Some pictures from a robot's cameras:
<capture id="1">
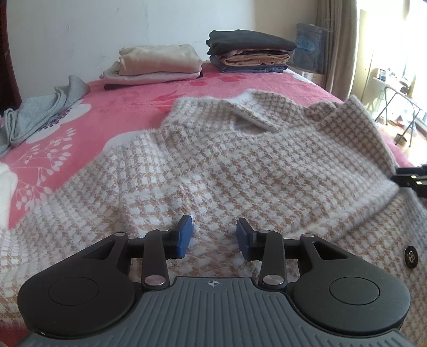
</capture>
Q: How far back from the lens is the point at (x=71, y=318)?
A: 3.6 cm
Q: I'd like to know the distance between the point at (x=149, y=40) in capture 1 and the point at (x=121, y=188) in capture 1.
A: 139.0 cm
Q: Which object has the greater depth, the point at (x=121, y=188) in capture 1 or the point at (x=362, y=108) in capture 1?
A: The point at (x=362, y=108) in capture 1
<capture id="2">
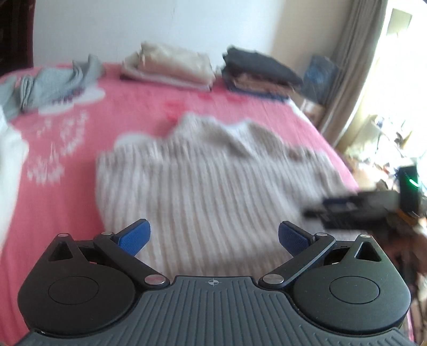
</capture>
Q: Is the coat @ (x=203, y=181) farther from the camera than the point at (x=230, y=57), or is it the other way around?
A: The point at (x=230, y=57)
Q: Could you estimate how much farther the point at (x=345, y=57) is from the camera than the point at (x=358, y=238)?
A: 107.4 cm
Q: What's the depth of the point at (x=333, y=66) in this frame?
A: 119.4 cm
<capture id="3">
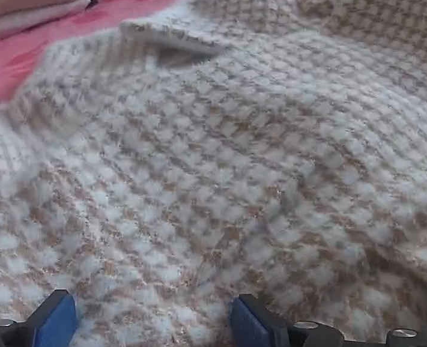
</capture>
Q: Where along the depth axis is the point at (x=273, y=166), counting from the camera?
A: 20.1 cm
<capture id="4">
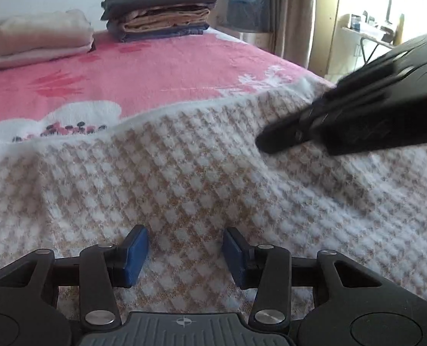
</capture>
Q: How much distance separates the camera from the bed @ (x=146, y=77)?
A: 41.1 cm
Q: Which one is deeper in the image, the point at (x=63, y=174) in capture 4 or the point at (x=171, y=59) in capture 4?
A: The point at (x=171, y=59) in capture 4
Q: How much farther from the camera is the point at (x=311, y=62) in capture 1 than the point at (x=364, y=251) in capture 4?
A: 107.8 cm
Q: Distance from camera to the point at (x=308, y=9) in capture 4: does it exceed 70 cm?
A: Yep
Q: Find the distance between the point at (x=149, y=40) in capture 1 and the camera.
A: 111.2 cm
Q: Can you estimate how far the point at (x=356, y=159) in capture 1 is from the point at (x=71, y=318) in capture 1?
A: 31.8 cm
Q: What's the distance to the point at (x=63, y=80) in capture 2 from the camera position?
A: 39.3 cm
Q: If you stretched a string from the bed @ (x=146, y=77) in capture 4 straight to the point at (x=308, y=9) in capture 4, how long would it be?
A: 137.7 cm
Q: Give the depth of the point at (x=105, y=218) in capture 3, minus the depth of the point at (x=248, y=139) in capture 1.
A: -6.8 cm
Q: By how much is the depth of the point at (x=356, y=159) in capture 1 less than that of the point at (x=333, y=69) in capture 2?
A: 97.9 cm
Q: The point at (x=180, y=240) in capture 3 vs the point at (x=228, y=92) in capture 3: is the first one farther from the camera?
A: Nope
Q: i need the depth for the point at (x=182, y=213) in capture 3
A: 18.7 cm
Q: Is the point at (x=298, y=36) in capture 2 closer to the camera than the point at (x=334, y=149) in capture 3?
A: Nope
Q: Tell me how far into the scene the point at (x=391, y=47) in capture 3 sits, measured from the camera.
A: 29.2 cm
